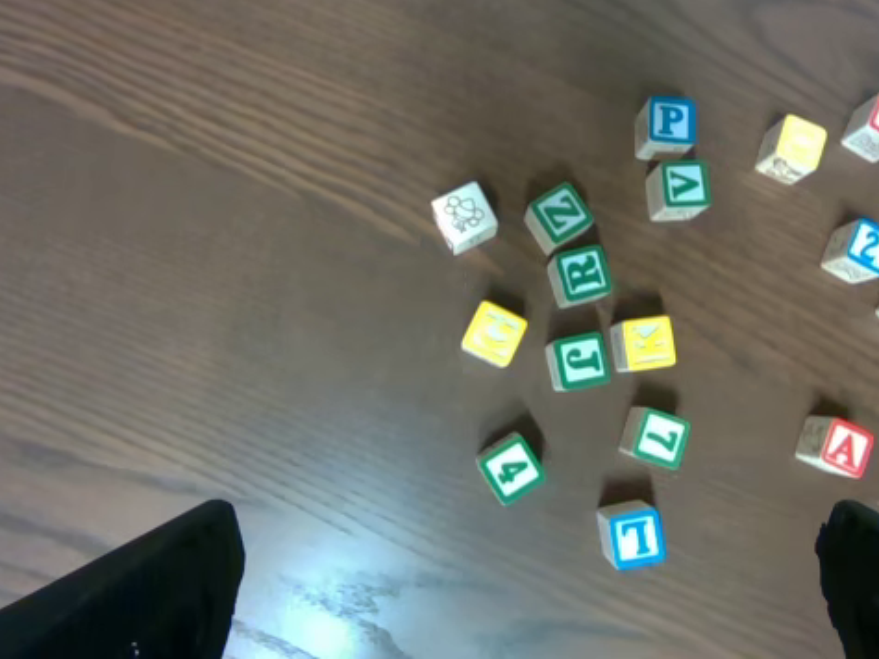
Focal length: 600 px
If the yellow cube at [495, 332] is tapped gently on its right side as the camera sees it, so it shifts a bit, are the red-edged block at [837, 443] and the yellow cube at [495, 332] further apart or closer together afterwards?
Further apart.
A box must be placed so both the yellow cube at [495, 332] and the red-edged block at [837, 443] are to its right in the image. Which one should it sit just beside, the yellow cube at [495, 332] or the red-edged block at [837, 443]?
The yellow cube.
